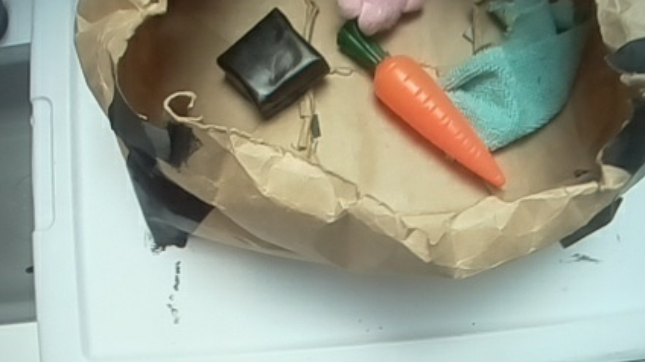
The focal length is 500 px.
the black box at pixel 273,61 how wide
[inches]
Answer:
1.8 inches.
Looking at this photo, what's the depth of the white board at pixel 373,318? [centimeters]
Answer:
28.9 centimeters.
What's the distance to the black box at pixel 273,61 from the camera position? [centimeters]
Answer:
27.6 centimeters.
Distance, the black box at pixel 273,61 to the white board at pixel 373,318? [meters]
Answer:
0.155 meters.
